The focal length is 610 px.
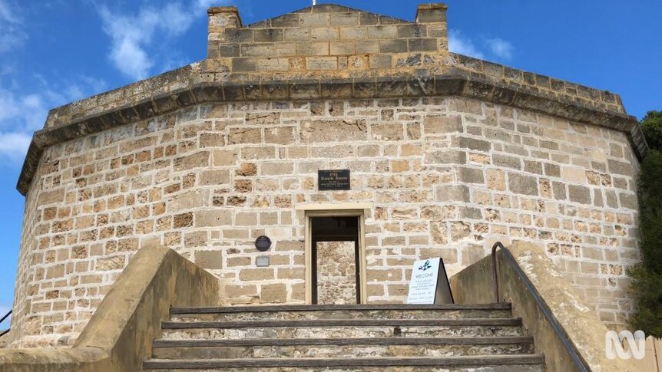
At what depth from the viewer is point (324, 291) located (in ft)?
53.0

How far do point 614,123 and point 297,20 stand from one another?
16.3 ft

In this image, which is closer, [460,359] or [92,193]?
[460,359]

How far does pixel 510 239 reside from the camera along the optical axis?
306 inches

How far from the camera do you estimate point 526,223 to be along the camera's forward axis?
7.94 metres

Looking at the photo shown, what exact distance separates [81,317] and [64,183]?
211 cm

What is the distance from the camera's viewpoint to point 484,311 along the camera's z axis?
513 cm

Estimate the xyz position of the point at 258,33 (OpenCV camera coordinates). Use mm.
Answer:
(-985, -2074, 8266)

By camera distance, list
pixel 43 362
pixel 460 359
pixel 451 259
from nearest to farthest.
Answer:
pixel 43 362, pixel 460 359, pixel 451 259

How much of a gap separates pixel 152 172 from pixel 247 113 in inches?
60.5

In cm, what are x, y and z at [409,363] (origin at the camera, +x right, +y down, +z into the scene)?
(55, 124, 422)

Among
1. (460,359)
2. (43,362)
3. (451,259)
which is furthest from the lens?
(451,259)

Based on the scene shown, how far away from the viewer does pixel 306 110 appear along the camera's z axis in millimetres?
8031

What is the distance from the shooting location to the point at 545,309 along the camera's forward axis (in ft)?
14.0

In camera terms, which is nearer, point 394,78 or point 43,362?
point 43,362

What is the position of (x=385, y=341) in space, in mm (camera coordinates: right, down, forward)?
(409, 1162, 4539)

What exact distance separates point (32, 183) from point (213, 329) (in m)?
7.16

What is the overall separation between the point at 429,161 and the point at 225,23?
11.0 feet

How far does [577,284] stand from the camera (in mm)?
8070

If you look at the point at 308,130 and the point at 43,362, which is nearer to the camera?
the point at 43,362

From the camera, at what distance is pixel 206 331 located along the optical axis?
15.9 feet

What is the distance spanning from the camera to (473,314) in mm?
5152

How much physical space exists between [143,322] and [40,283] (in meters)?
5.19
